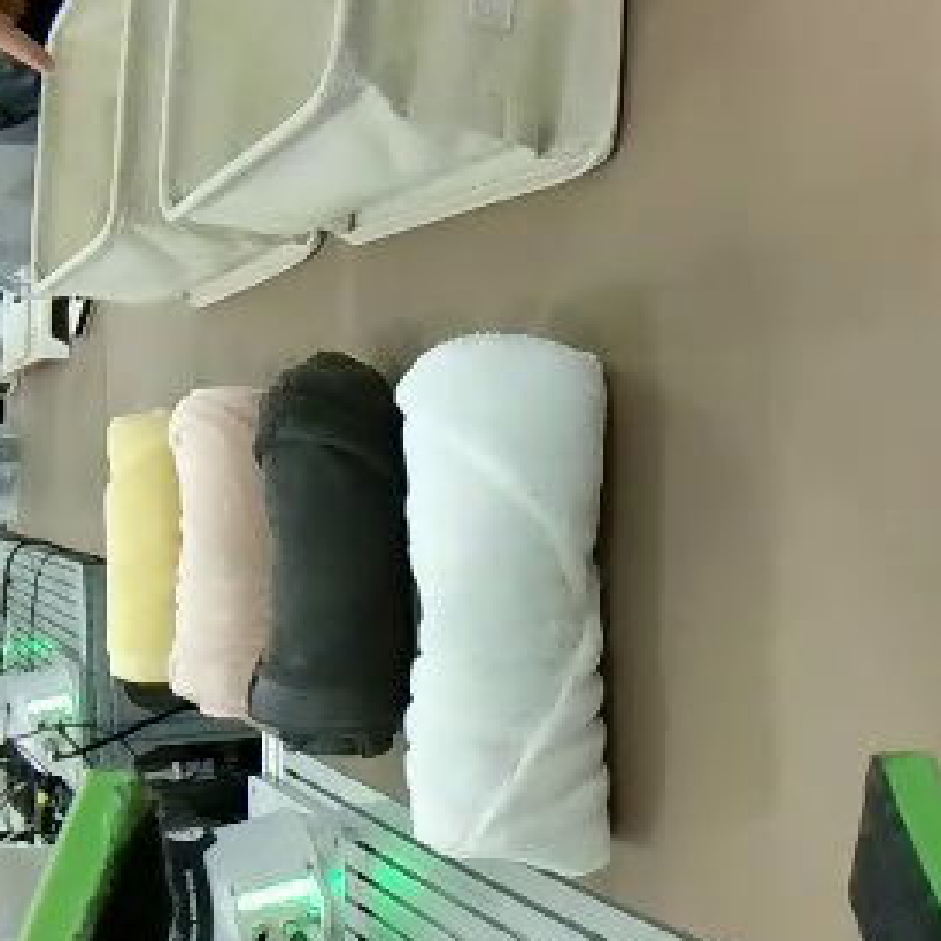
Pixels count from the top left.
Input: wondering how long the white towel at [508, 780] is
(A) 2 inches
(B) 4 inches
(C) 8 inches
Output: C
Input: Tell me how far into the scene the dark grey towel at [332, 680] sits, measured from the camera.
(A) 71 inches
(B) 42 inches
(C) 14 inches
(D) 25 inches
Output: D
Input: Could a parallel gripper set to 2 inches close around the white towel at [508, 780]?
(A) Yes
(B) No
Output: B
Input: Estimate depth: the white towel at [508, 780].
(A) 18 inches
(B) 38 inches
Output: A
